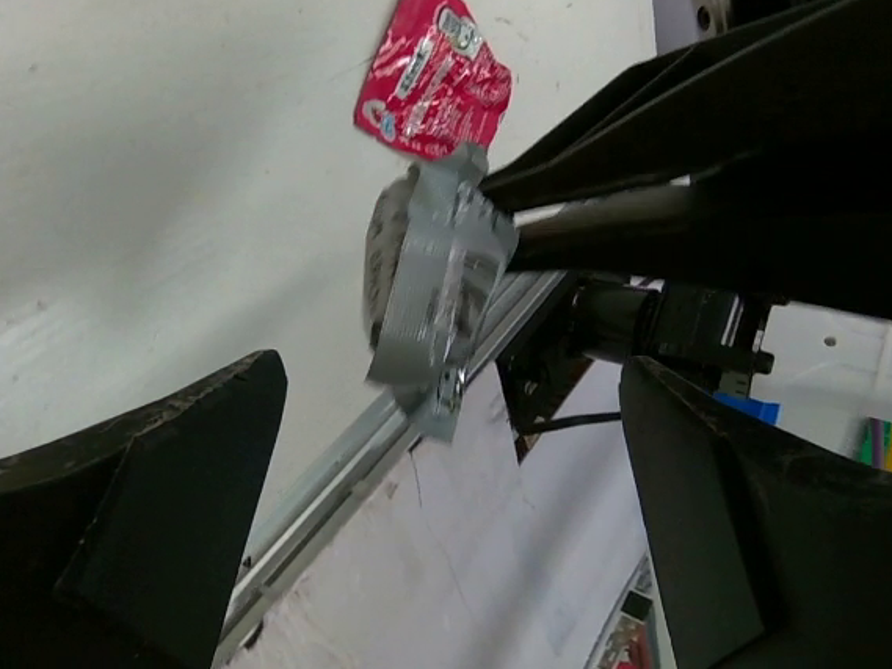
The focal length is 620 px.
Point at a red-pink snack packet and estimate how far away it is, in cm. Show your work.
Position in the image: (436, 93)
Edges: (410, 153), (470, 13)
Span in the image = sqrt((470 - 410)**2 + (153 - 13)**2) = 152 px
Real span ~ 7.8 cm
Distance = focal length * real span / span in the image = 620 * 7.8 / 152 = 31.8 cm
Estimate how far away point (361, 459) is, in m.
0.331
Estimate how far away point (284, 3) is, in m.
0.246
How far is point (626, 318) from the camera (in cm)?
44.7
